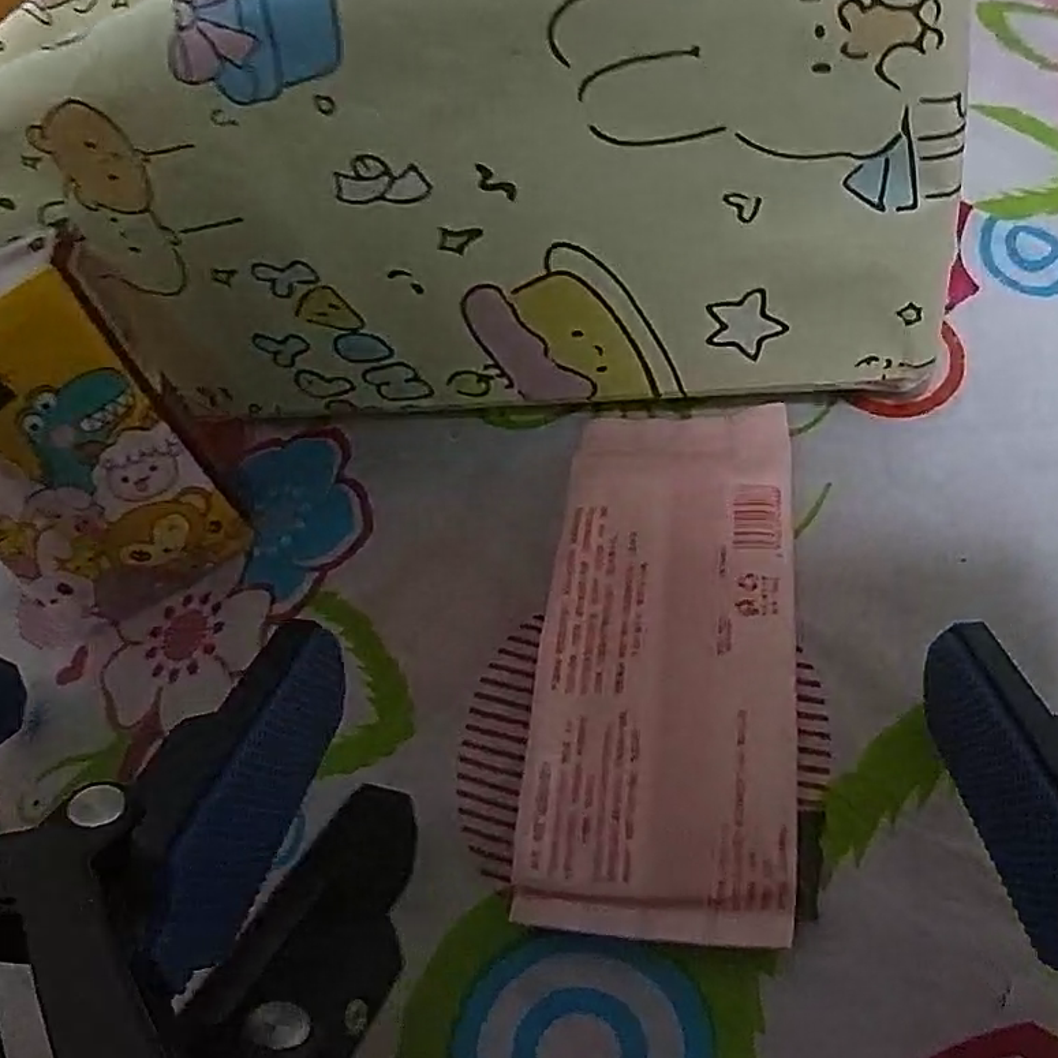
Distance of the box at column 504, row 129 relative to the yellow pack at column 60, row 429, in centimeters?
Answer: Estimated: 9.1 cm.
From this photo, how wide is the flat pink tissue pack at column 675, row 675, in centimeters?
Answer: Roughly 3.8 cm.
